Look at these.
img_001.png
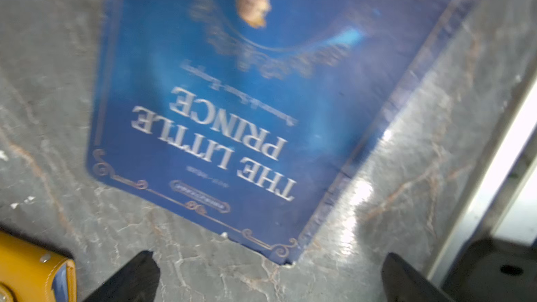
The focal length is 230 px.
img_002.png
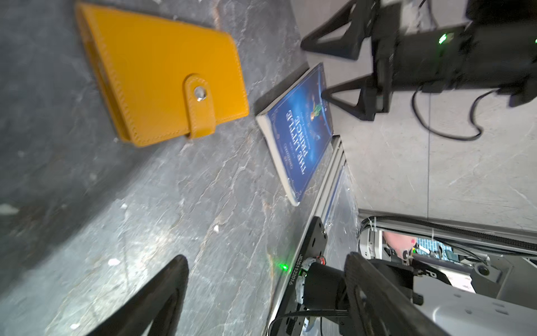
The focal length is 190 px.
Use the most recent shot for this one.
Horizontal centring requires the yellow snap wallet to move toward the right.
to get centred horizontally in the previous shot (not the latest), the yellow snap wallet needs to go right.
